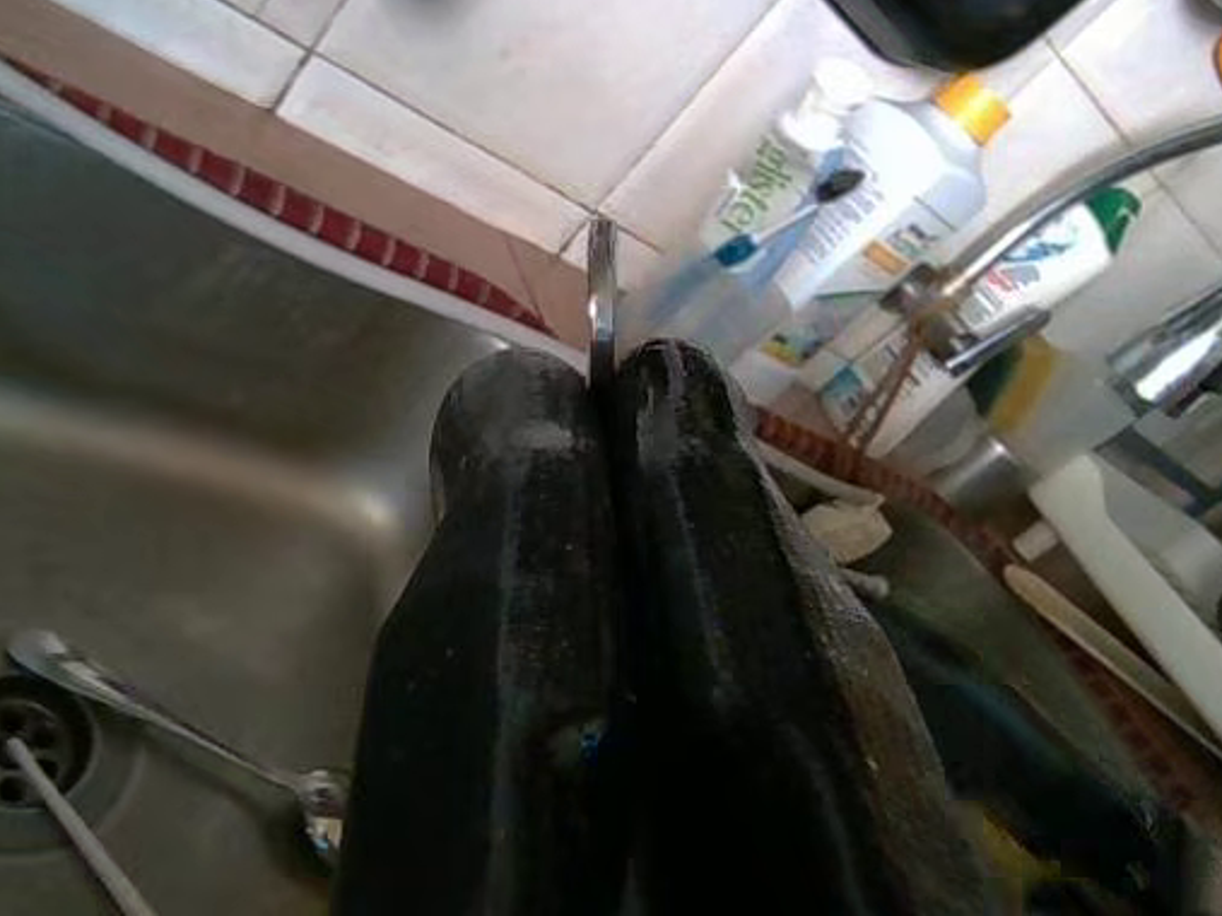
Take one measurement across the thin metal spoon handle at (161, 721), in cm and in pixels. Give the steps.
Real span ≈ 11.8 cm
Opposite edges: (12, 636), (276, 787)
Apparent span = √((276 - 12)² + (787 - 636)²) = 304 px
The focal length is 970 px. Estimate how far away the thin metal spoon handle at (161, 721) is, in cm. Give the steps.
Distance = focal length × real span / apparent span = 970 × 11.8 / 304 = 37.7 cm
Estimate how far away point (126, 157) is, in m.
0.36
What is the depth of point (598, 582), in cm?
6.6
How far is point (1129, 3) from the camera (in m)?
0.57
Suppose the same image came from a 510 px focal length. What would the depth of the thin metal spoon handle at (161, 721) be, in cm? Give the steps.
Distance = focal length × real span / apparent span = 510 × 11.8 / 304 = 19.8 cm
